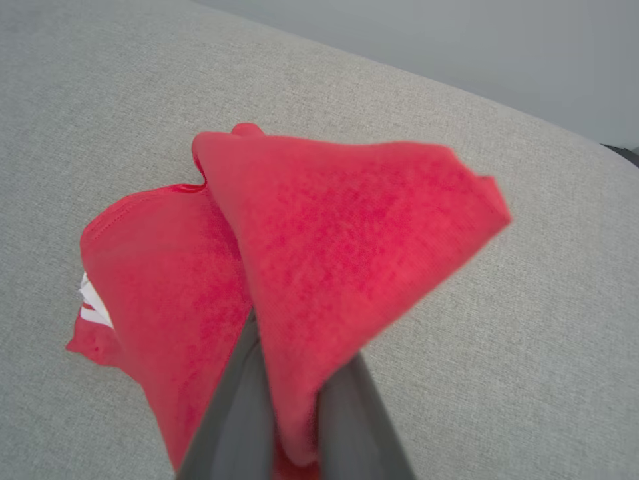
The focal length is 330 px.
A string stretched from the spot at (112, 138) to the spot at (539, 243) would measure 367 millimetres.
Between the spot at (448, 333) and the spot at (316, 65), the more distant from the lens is the spot at (316, 65).
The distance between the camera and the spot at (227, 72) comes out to 306 millimetres.
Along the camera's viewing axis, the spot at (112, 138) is 257 millimetres out.
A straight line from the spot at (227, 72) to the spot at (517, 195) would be 287 millimetres long.
